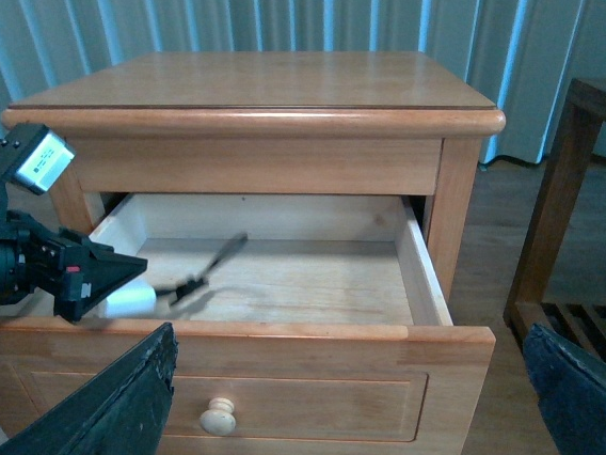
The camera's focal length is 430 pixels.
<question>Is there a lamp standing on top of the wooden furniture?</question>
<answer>No, the top is bare.</answer>
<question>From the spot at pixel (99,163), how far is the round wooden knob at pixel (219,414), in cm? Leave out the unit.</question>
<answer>28.8</answer>
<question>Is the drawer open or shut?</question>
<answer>It's open.</answer>
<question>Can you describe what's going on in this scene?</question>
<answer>A brown wooden piece of furniture with a pale-lined drawer pulled out stands in front of blue-green curtains. A black mechanical arm or gripper reaches in from the left over the drawer, near a blurry dark shape and a whitish object. Part of another dark wooden piece of furniture is visible on the right.</answer>
